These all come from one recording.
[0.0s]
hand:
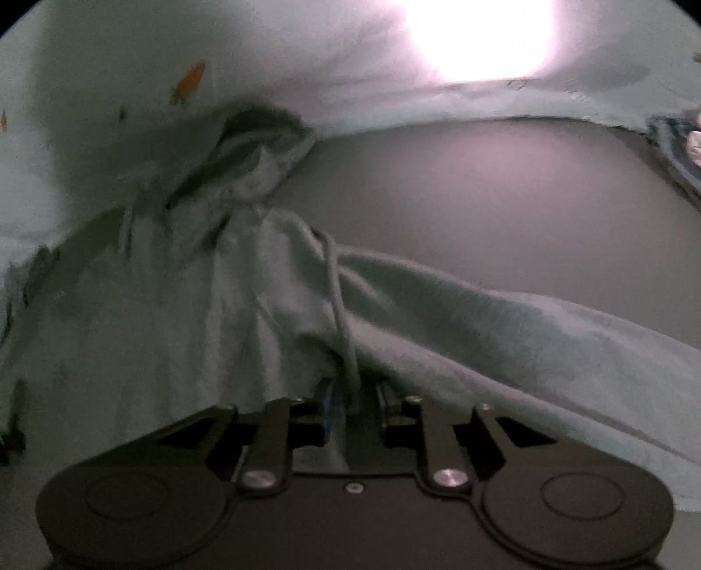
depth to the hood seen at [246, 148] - 37.6cm
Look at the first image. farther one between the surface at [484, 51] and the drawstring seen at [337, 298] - the surface at [484, 51]
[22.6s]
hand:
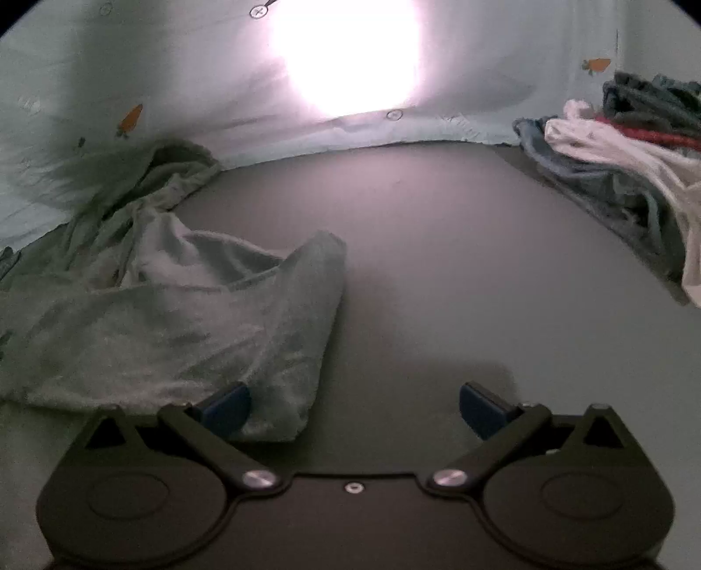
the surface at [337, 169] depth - 42.6cm
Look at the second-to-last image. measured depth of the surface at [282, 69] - 31.7cm
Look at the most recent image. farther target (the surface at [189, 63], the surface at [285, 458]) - the surface at [189, 63]
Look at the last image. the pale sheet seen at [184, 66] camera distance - 33.8cm
